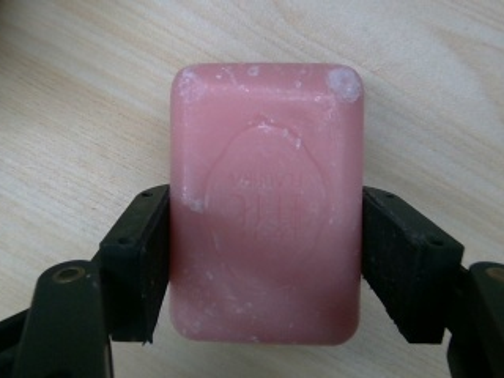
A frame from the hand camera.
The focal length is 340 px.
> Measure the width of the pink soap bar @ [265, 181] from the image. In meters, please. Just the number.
0.047
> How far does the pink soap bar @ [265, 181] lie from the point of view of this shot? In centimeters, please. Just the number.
8.3
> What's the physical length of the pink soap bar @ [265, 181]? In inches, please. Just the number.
2.7
